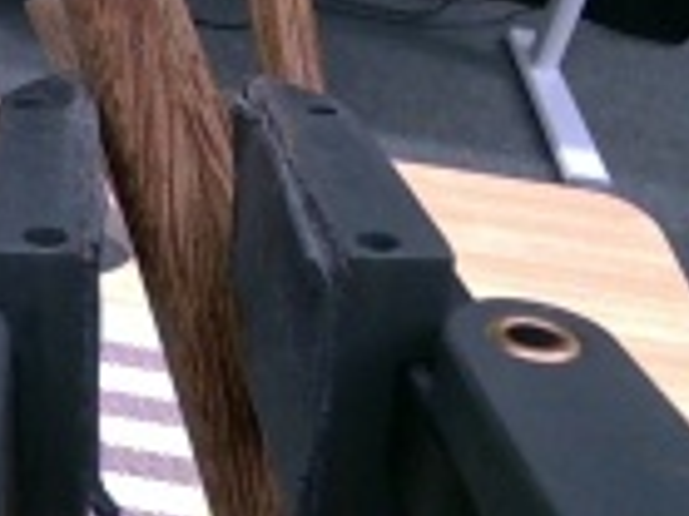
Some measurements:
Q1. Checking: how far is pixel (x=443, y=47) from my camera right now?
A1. 2.020 m

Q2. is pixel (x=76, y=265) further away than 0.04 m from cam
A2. yes

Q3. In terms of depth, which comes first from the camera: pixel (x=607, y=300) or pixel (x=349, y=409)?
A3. pixel (x=349, y=409)

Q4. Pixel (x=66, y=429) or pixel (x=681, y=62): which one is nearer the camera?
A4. pixel (x=66, y=429)

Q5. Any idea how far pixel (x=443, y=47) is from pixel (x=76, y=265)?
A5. 1.991 m

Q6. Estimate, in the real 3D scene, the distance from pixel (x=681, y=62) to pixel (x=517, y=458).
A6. 2.234 m

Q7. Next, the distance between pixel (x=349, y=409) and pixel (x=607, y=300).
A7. 0.396 m

